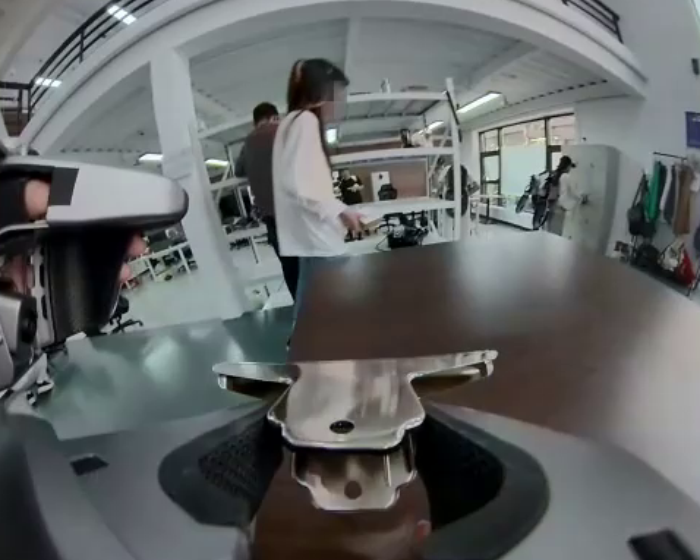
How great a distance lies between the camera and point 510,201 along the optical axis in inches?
193.75

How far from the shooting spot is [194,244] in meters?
1.697

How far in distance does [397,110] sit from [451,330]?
2142 millimetres

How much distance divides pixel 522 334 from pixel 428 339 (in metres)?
0.126

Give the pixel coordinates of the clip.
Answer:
(353, 405)

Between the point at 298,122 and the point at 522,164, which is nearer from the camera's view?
the point at 298,122

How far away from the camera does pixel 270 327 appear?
178.1 centimetres

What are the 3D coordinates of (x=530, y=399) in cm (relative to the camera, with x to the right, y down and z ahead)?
(17.6, 11.2, 16.1)

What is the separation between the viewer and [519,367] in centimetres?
19.8

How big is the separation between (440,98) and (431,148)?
0.389 metres

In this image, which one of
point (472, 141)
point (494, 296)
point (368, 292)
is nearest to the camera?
point (494, 296)

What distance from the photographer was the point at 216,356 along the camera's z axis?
4.909 feet

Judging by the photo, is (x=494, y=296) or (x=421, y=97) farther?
(x=421, y=97)

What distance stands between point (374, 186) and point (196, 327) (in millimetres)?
5910

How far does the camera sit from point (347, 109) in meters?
1.543

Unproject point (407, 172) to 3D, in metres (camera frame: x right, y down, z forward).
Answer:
(1.709, -3.225, 6.212)

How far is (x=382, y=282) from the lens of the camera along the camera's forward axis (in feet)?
1.433

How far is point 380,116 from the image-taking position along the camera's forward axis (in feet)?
5.958
